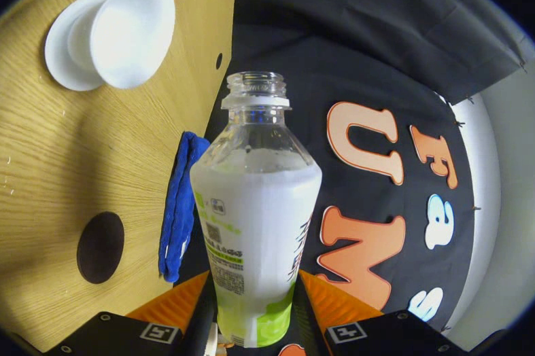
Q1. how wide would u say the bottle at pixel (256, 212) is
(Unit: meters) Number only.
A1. 0.052

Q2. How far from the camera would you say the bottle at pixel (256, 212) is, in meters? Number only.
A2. 0.082

